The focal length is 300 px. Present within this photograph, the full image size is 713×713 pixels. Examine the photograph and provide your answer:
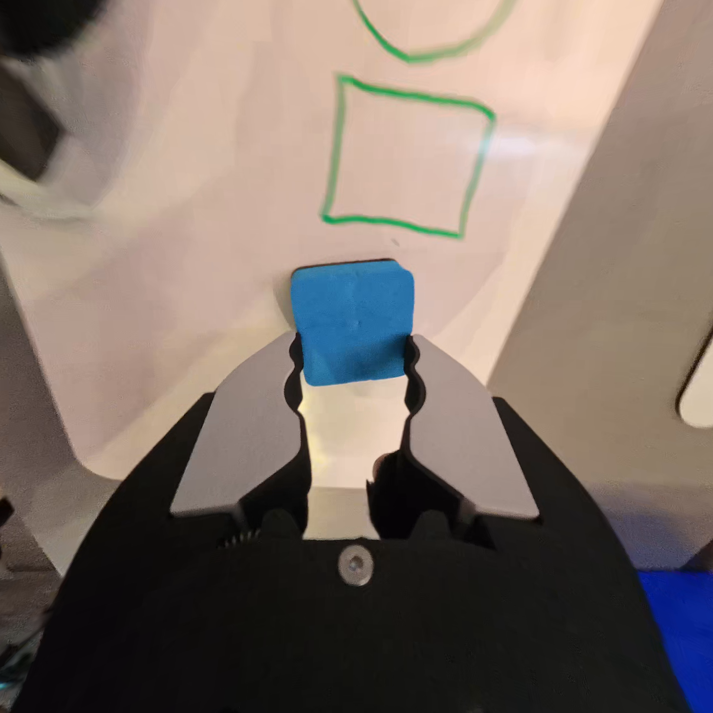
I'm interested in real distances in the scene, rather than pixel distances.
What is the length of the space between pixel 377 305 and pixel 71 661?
11.3 centimetres

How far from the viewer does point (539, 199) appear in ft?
0.422

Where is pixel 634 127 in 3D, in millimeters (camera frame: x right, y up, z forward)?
(111, 91, 119)

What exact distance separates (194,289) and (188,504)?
0.102 m

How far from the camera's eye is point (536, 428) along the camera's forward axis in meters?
0.195

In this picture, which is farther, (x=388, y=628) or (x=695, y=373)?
(x=695, y=373)

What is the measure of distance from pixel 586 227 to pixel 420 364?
0.107 m

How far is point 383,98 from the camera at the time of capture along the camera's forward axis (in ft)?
0.354

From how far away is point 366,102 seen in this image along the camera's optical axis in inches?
4.26

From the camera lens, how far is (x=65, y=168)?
0.360 feet

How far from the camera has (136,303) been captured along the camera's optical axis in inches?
5.31

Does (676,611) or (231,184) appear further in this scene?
(676,611)

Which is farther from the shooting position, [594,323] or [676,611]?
[676,611]

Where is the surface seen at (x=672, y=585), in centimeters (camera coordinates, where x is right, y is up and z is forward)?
(30.7, -22.2, 29.1)

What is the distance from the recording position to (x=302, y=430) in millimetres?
80

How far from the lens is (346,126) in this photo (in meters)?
0.111

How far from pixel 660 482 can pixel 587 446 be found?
0.298ft
